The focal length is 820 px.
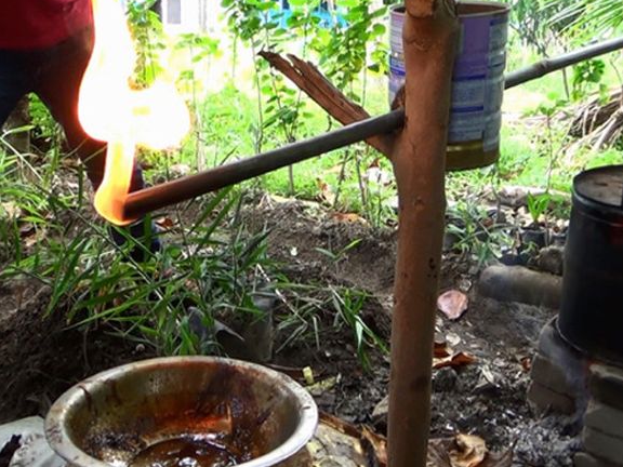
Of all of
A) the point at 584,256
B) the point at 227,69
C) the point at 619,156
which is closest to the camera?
the point at 584,256

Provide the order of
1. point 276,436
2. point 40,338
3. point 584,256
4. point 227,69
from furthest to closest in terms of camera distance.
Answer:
point 227,69
point 40,338
point 584,256
point 276,436

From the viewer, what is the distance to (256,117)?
5480mm

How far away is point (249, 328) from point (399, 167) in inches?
56.5

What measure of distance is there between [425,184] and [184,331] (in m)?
1.35

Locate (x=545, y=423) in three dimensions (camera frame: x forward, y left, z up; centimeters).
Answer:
(256, -72, -58)

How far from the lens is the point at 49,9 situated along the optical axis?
8.82 ft

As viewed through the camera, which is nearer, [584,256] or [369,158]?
[584,256]

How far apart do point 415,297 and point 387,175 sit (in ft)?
10.3

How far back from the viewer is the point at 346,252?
150 inches

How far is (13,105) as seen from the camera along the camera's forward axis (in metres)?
2.75

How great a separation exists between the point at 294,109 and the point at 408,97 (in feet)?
9.14

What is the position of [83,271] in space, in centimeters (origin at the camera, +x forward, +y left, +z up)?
(280, 78, -13)

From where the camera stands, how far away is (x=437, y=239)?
1480mm

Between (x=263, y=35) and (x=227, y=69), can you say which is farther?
(x=227, y=69)

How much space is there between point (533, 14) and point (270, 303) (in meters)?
4.56

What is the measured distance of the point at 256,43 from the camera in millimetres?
4283

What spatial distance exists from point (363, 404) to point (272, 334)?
16.4 inches

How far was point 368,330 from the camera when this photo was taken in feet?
9.63

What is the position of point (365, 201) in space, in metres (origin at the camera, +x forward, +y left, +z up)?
(4.12, -0.27, 0.16)

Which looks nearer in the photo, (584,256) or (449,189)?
(584,256)

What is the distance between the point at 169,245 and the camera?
290 cm

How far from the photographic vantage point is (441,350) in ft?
9.99
